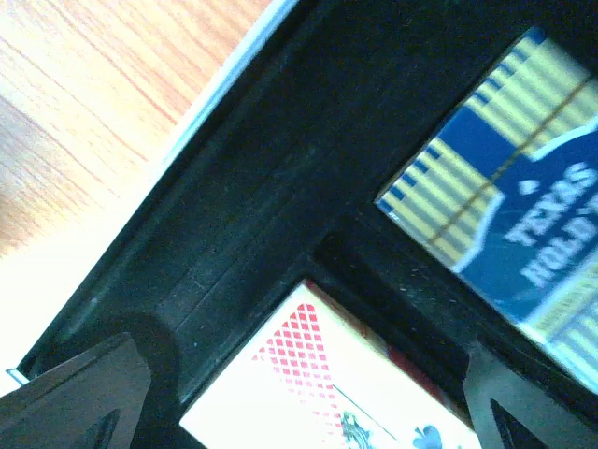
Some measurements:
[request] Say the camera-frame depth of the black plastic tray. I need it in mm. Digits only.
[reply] 130
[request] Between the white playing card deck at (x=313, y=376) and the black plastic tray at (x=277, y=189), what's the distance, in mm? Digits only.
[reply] 63
